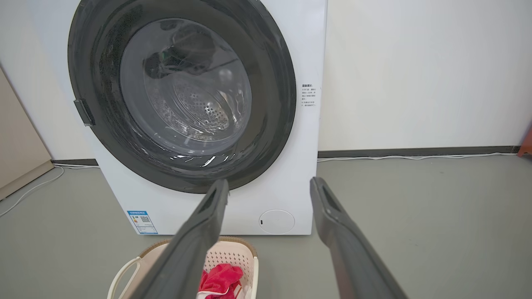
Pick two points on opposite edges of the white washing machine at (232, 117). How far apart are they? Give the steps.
True span ~ 56.4 cm
Edges: (80, 117), (318, 117)
Span in the image = 318 - 80 = 238 px
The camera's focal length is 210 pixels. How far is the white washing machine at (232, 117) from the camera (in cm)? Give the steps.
Distance = focal length * true span / span in the image = 210 * 56.4 / 238 = 49.8 cm
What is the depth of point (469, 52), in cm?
82.4
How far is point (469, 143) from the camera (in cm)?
103.7
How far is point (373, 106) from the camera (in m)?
0.966
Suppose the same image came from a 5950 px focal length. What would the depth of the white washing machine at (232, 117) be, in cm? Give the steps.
Distance = focal length * true span / span in the image = 5950 * 56.4 / 238 = 1410.0 cm
